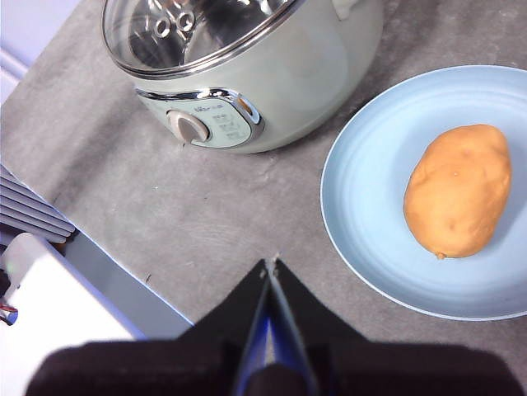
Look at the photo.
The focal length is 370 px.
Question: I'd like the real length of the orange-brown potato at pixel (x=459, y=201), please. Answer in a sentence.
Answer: The actual length of the orange-brown potato at pixel (x=459, y=201) is close to 0.093 m.

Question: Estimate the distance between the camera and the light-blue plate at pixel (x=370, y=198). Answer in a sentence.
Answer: The z-distance from the camera to the light-blue plate at pixel (x=370, y=198) is 0.315 m.

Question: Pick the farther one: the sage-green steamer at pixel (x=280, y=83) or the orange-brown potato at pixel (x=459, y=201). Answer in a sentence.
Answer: Of the sage-green steamer at pixel (x=280, y=83) and the orange-brown potato at pixel (x=459, y=201), the camera is farther from the sage-green steamer.

